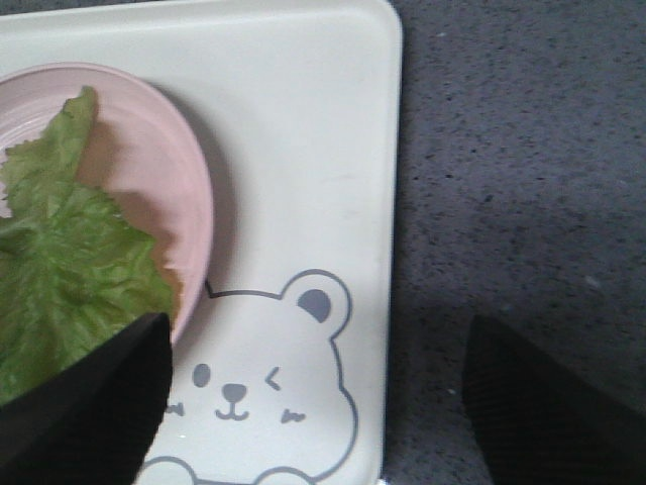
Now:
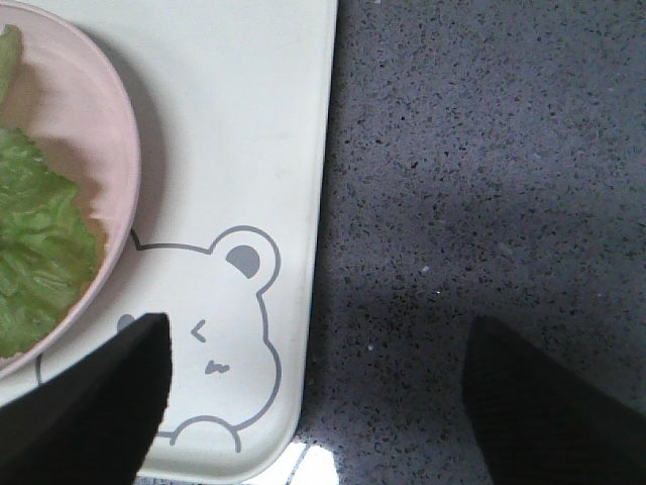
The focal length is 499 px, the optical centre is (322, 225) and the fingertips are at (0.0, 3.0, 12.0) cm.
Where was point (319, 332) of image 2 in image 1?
[395, 377]
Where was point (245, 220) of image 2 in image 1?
[315, 264]
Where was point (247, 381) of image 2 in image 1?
[324, 430]
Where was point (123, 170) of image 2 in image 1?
[196, 220]
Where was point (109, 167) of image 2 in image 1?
[181, 217]
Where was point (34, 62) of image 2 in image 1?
[109, 119]
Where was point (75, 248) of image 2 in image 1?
[152, 299]
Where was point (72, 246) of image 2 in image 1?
[149, 297]
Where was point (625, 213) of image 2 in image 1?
out of view
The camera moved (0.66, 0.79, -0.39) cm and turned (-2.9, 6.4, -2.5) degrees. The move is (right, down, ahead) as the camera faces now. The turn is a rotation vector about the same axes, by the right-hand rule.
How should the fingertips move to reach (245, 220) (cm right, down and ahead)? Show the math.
Match in image 1: (315, 264)
Lens distortion: small
Without the rotation = (315, 264) rotated by (2.9, -6.4, 2.5) degrees = (258, 237)
Shift in y = 237 - 220 = 17 px
Pixels from centre = 237 - 225 = 12 px
Depth = (focal length · move down - pixels from centre · move ahead) / shift = (499 · 0.79 - 12 · (-0.39)) / 17 = (394.21 - (-4.68)) / 17 = 398.89 / 17 = 23.5 cm
Right of the camera = (x - centre x) · depth / focal length = (245 - 322) · 23.5 / 499 = -3.6 cm
Down from the camera = (y - centre y) · depth / focal length = (220 - 225) · 23.5 / 499 = -0.2 cm
From the fingertips = (right, down, depth) - fingertips = (-3.6, -0.2, 23.5) - (0.0, 3.0, 12.0) = (-3.6, -3.2, 11.5) cm
Would closing now pinch that exact spot? no
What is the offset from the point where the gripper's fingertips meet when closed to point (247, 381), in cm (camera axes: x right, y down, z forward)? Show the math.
Match in image 1: (324, 430)
Lens distortion: small
Without the rotation = (324, 430) rotated by (2.9, -6.4, 2.5) degrees = (260, 401)
Shift in y = 401 - 381 = 20 px
Pixels from centre = 401 - 225 = 176 px
Depth = (focal length · move down - pixels from centre · move ahead) / shift = (499 · 0.79 - 176 · (-0.39)) / 20 = (394.21 - (-68.64)) / 20 = 462.85 / 20 = 23.1 cm
Right of the camera = (x - centre x) · depth / focal length = (247 - 322) · 23.1 / 499 = -3.5 cm
Down from the camera = (y - centre y) · depth / focal length = (381 - 225) · 23.1 / 499 = 7.2 cm
From the fingertips = (right, down, depth) - fingertips = (-3.5, 7.2, 23.1) - (0.0, 3.0, 12.0) = (-3.5, 4.2, 11.1) cm
Would closing now pinch that exact spot? no
